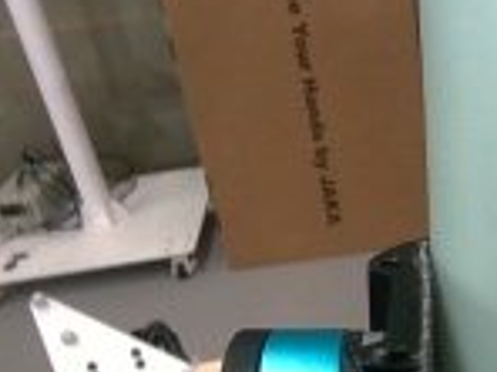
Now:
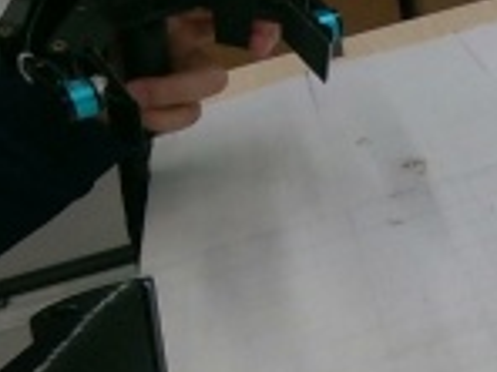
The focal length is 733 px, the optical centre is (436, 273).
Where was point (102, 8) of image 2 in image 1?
out of view
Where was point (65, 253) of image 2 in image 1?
out of view
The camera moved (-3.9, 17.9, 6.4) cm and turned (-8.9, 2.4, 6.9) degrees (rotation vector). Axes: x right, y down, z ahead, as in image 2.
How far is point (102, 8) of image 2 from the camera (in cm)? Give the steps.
Match in image 1: out of view, so can't triangulate
Depth by eye ≈ 31.1 cm
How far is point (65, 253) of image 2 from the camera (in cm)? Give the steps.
Match in image 1: out of view, so can't triangulate
Depth by eye ≈ 165.7 cm
